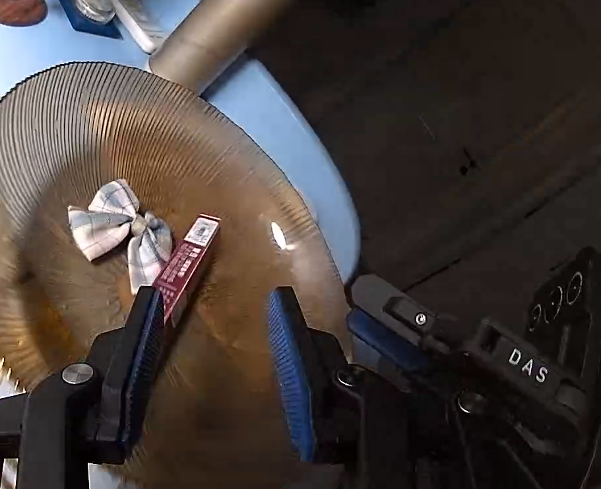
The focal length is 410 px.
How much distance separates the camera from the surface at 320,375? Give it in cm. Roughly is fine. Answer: ~9 cm
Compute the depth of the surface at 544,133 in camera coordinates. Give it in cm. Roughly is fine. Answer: ~151 cm
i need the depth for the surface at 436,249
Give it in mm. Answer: ~1926 mm
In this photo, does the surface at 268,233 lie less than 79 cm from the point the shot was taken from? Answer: Yes
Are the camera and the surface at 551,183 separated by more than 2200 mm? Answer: No
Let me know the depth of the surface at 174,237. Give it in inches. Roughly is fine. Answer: ~11 in
